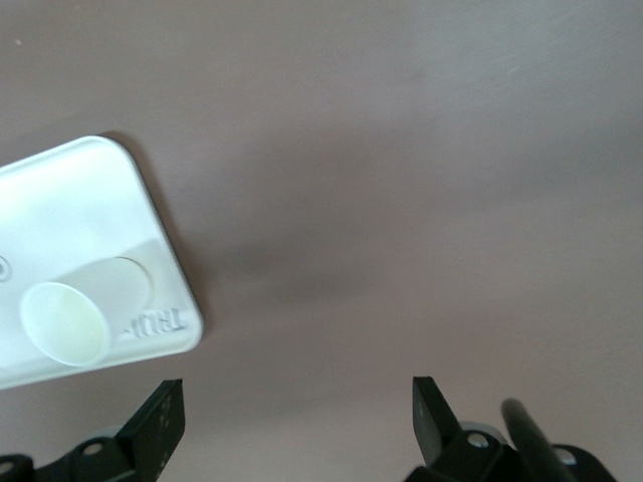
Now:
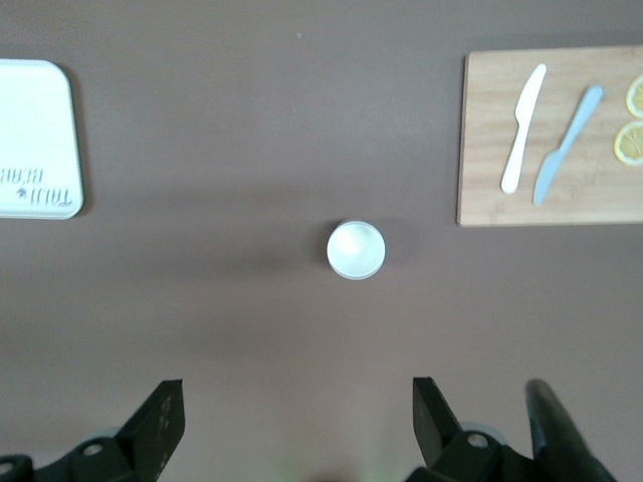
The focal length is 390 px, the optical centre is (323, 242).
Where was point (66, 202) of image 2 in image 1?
[181, 326]
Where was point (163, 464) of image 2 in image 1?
on the gripper
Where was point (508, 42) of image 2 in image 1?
out of view
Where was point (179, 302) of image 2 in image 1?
[375, 425]
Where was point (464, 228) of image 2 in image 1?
out of view
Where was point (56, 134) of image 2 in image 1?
[137, 236]
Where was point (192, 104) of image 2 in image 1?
[322, 124]
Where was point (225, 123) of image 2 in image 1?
[386, 136]
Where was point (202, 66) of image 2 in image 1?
[323, 52]
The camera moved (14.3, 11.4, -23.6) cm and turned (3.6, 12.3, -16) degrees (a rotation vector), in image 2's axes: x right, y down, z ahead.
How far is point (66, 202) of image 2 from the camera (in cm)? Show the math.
Match in image 1: (181, 326)
Lens distortion: small
Without the rotation = (181, 326) rotated by (-3.6, -12.3, 16) degrees = (50, 302)
Disparity in y = 302 − 202 = 100 px
Pixels from centre = 302 − 242 = 60 px
Depth = (focal length × move down − pixels from centre × move ahead) / disparity = (390 × 11.4 − 60 × (-23.6)) / 100 = (4446 − (-1416)) / 100 = 5862 / 100 = 58.6 cm
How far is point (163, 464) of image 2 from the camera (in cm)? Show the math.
Match in image 1: it moves with the camera, so can't triangulate
Estimated depth ≈ 13.2 cm
